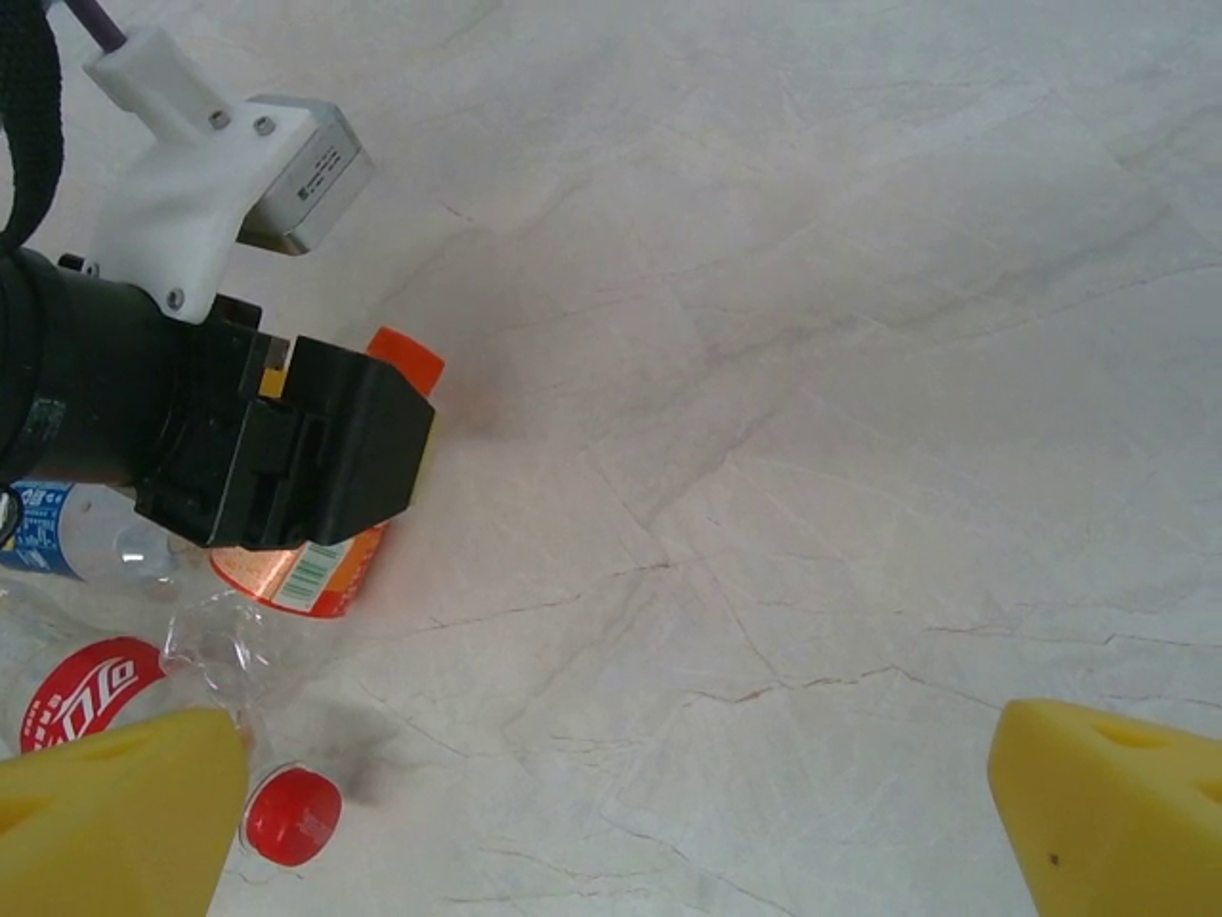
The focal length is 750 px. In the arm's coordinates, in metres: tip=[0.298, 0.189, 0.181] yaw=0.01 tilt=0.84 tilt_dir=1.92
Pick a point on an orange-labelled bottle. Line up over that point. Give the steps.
Orange-labelled bottle: pixel (298, 570)
Spot straight below the gripper: (798, 721)
Gap right in the picture ≈ -0.169 m
Gap up in the picture ≈ 0.054 m
Picture right, in the arm's axes = (cos(yaw), sin(yaw)) = (cos(0.01), sin(0.01)) = (1.000, 0.010)
Picture up, in the arm's axes = (-sin(yaw), cos(yaw)) = (-0.010, 1.000)
Move = gap right × picture right + gap up × picture up = -0.169 × (1.000, 0.010) + 0.054 × (-0.010, 1.000) = (-0.170, 0.052) m
Goal = tip + move = (0.298, 0.189) + (-0.170, 0.052) = (0.128, 0.241) m
Length of the move = √((-0.170)² + 0.052²) = 0.178 m
Lined up before moving (within 0.02 m)? 0.178 ≥ 0.02, so no
